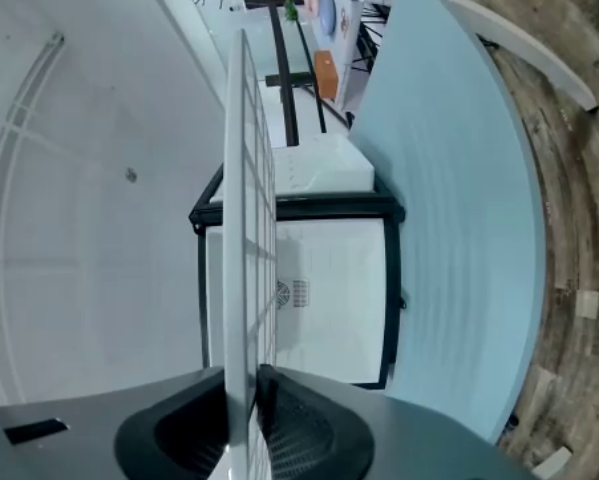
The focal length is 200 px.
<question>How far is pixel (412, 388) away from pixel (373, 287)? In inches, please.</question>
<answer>8.8 inches</answer>
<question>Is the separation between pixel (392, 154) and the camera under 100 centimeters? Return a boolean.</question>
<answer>true</answer>
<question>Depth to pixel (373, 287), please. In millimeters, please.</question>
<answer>448 millimeters</answer>
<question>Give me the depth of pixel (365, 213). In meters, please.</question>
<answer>0.421 meters</answer>
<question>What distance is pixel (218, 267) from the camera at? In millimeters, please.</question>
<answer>471 millimeters</answer>
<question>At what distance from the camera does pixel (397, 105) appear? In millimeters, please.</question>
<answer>380 millimeters</answer>
